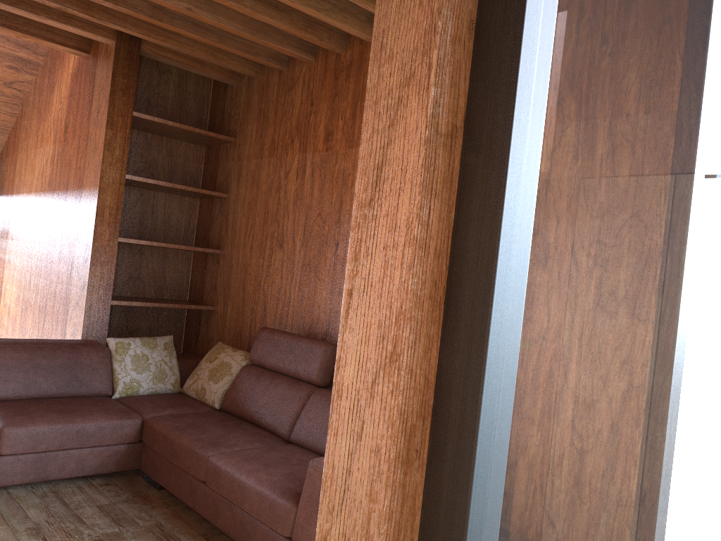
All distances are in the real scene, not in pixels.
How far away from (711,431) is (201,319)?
4099 mm

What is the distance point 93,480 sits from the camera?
2.93m

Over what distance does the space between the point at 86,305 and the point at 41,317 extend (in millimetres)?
825

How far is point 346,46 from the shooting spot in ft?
11.1

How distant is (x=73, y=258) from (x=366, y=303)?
367cm

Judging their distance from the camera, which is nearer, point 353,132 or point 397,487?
point 397,487

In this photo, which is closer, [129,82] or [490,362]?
[490,362]

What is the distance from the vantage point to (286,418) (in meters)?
2.89

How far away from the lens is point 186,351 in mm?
4442

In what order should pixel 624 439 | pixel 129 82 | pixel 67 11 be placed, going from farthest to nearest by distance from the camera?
pixel 129 82, pixel 67 11, pixel 624 439

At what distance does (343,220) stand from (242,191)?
107 centimetres

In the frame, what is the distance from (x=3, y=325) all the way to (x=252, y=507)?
363 cm

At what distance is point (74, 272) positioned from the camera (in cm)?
379

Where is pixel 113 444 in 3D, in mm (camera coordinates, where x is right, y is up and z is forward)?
(-1207, -801, 2932)

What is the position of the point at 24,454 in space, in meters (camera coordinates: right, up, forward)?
(-1.49, -0.77, 2.69)

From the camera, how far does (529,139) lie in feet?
2.05

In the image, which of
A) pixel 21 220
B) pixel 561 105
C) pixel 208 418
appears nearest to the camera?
pixel 561 105

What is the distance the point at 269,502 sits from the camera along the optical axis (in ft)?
7.23

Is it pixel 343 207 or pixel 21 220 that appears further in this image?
pixel 21 220

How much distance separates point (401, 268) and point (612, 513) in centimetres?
29

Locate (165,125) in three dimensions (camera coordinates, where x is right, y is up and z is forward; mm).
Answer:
(-1278, 929, 3894)

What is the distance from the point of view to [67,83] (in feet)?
13.9

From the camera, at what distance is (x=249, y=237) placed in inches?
156
